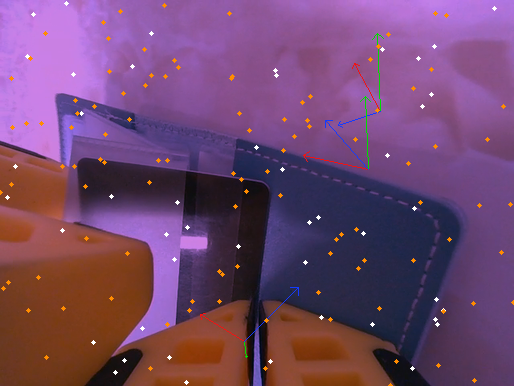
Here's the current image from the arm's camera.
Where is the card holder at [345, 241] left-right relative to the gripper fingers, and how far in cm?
2.0 cm to the right
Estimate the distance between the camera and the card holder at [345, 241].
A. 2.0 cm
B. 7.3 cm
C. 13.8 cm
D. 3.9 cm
B
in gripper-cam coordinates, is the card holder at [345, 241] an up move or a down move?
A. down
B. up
B
